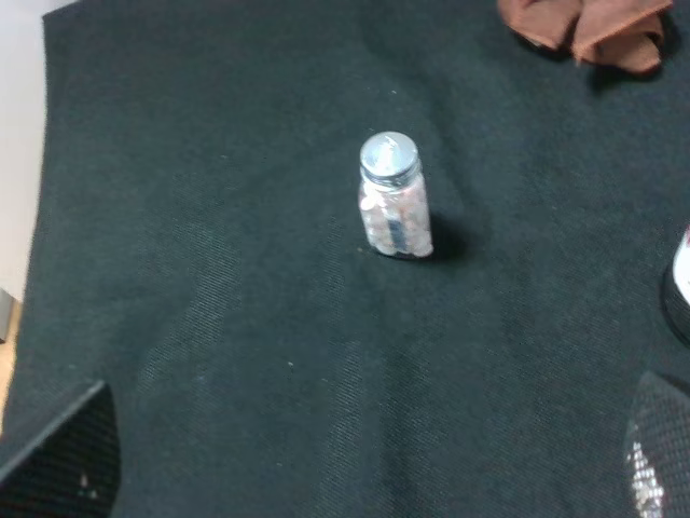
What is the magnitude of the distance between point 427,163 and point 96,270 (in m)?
0.237

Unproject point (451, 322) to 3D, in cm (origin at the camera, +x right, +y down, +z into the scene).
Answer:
(6.3, 3.9, 38.8)

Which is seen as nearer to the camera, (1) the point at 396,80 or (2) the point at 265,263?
(2) the point at 265,263

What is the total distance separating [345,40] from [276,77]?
2.51 inches

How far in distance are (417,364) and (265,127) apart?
22.0 centimetres

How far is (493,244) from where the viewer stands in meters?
0.411

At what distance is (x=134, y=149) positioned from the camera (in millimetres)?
501

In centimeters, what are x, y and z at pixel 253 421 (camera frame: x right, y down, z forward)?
(-5.2, 9.4, 37.4)

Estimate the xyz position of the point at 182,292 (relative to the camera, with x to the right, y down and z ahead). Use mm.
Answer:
(-105, 24, 427)

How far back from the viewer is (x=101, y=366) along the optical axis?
40.8 centimetres

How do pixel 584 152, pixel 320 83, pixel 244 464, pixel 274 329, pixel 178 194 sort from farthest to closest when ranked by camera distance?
pixel 320 83 → pixel 178 194 → pixel 584 152 → pixel 274 329 → pixel 244 464

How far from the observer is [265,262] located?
1.409 ft

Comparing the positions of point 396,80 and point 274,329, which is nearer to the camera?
point 274,329

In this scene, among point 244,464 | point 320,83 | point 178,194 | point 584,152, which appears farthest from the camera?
point 320,83

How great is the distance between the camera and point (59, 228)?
47.2cm

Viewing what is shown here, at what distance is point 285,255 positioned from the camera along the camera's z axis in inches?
16.93

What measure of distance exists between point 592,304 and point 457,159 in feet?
0.439

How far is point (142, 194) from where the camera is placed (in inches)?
18.74

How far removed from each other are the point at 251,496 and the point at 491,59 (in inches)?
13.66

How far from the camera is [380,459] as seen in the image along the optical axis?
353 mm

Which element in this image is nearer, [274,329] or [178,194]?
[274,329]

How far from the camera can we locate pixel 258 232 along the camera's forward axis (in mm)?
443

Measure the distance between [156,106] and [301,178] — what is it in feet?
0.482
